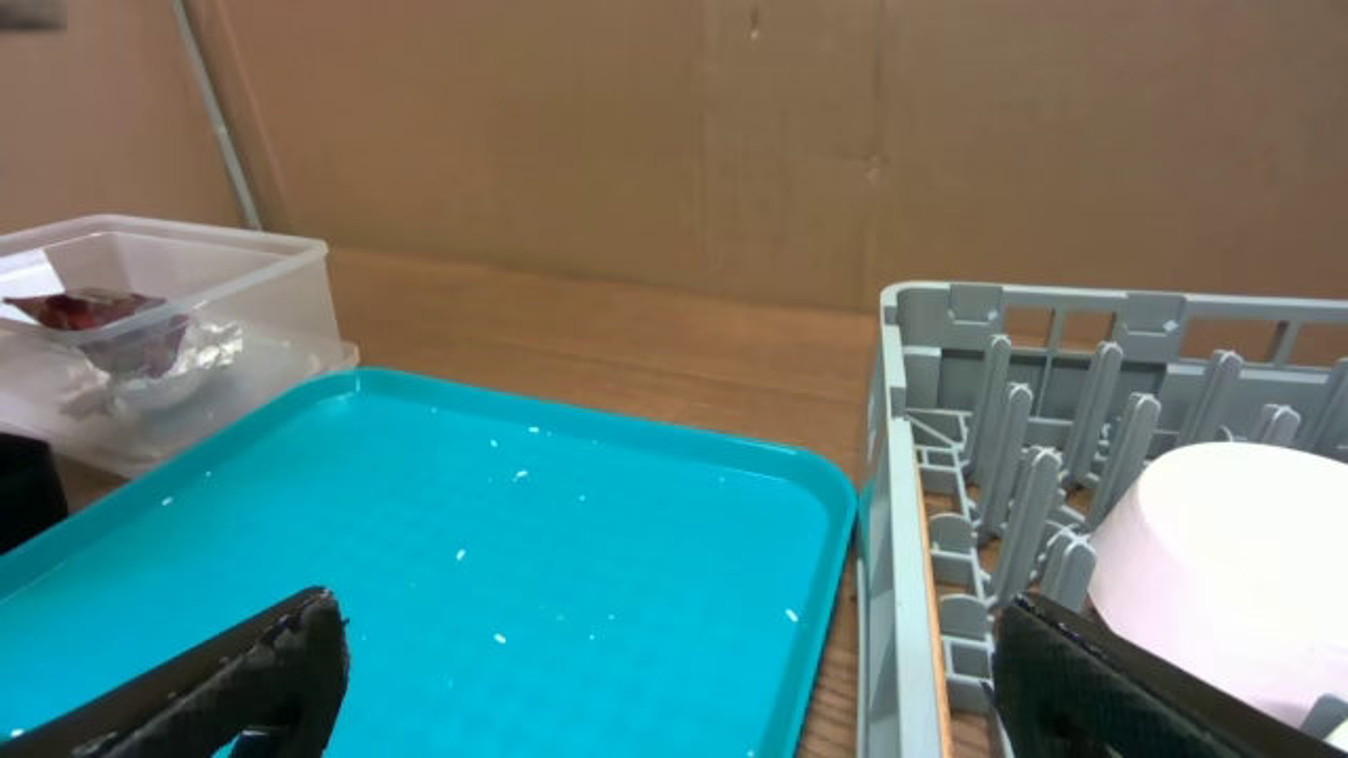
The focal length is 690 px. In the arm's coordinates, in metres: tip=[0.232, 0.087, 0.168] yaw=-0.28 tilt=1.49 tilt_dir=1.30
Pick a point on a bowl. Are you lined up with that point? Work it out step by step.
Bowl: pixel (1222, 569)
Where the gripper would land if lowered straight down: below the image
Offset right in the image ≈ 0.172 m
Offset up in the image ≈ 0.093 m
Image right, in the arm's axes = (cos(yaw), sin(yaw)) = (cos(-0.28), sin(-0.28)) = (0.961, -0.276)
Image up, in the arm's axes = (-sin(yaw), cos(yaw)) = (0.276, 0.961)
Move = offset right * image right + offset up * image up = 0.172 * (0.961, -0.276) + 0.093 * (0.276, 0.961) = (0.191, 0.042) m
Target = tip + move = (0.232, 0.087) + (0.191, 0.042) = (0.423, 0.129) m
Length of the move = sqrt(0.191^2 + 0.042^2) = 0.196 m
Lined up (within 0.02 m)? 0.196 >= 0.02, so no
